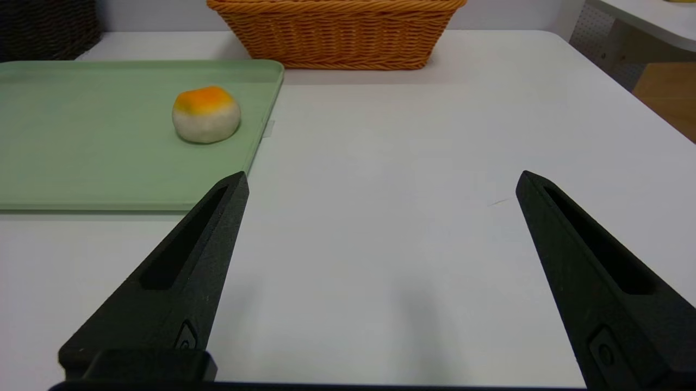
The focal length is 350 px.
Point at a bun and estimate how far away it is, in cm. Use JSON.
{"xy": [206, 114], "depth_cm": 31.4}
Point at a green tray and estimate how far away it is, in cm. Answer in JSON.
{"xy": [82, 136], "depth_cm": 34.2}
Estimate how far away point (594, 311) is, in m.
0.076
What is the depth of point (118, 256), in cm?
23.7
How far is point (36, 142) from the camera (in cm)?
33.4
